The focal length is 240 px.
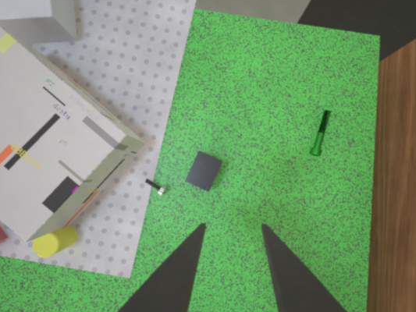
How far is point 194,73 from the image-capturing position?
1.104 feet

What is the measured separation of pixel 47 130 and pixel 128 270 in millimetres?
195

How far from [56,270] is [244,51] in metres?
0.386

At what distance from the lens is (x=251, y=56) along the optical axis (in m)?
0.337

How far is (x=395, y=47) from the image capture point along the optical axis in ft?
3.589

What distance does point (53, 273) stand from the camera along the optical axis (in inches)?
12.75

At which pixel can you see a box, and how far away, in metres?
[17, 134], 0.258 metres

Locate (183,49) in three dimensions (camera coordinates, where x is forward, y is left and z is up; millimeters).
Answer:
(337, 31, 150)

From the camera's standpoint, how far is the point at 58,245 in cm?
28.6

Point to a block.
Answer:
[204, 170]

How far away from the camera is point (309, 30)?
0.338 metres

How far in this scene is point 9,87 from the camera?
0.855 feet

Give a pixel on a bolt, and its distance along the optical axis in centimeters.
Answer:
[157, 186], 31.7 centimeters

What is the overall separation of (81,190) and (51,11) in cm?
20.5

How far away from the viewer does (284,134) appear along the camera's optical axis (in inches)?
12.96

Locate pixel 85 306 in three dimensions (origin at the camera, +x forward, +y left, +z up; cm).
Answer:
(32.1, 15.3, -19.3)

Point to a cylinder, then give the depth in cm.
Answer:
(54, 242), 28.6 cm
